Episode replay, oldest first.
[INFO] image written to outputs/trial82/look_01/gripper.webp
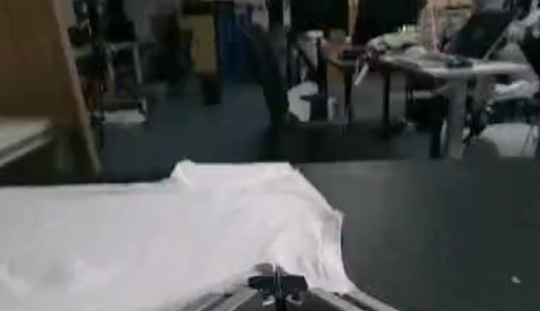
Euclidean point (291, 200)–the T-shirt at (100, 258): 254 mm.
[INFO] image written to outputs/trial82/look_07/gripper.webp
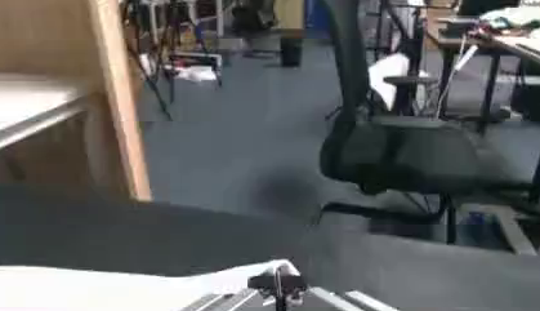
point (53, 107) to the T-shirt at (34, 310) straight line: 776 mm.
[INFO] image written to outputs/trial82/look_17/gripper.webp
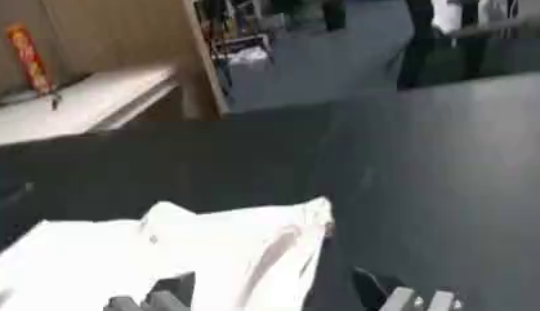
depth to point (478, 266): 262 mm.
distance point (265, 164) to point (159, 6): 1173 mm.
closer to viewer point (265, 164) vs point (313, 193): Point (313, 193).
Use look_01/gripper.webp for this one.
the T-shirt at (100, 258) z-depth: 449 mm.
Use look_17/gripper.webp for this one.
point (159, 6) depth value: 1455 mm.
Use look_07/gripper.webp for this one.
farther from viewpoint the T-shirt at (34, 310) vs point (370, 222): Point (370, 222).
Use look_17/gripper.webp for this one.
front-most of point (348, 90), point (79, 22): Point (79, 22).
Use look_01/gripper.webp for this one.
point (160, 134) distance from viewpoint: 4314 mm.
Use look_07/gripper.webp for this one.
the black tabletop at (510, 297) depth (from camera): 353 mm.
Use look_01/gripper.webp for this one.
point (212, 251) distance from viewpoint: 455 mm.
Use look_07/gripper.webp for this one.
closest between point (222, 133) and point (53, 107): Point (53, 107).
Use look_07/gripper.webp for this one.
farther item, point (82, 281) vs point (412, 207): Point (412, 207).
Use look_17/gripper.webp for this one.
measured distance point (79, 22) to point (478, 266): 1589 mm.
